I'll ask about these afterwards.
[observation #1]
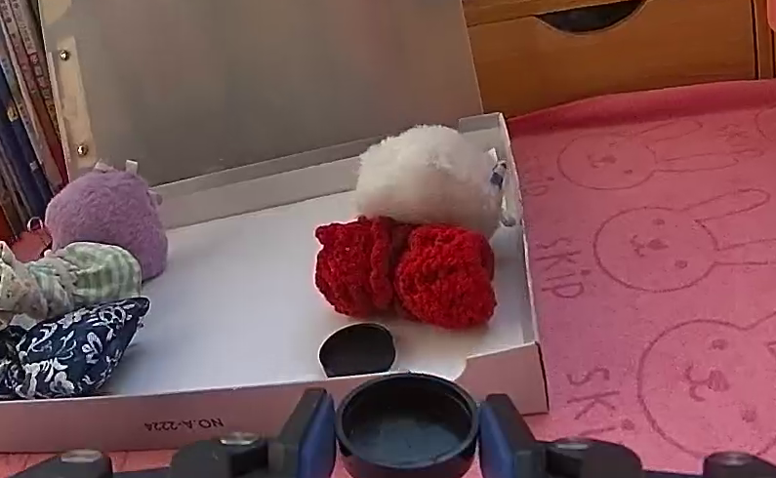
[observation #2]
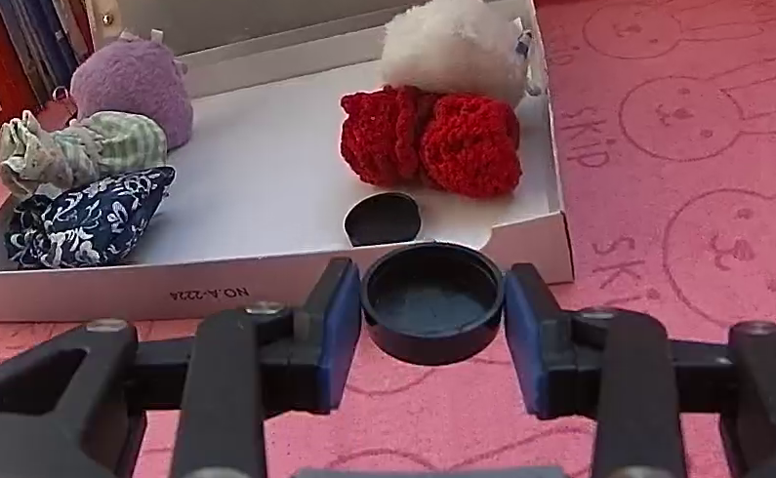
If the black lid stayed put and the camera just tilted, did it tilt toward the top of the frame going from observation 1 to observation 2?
no

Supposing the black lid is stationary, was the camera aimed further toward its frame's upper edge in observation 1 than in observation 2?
yes

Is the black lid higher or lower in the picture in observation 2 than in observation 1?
higher

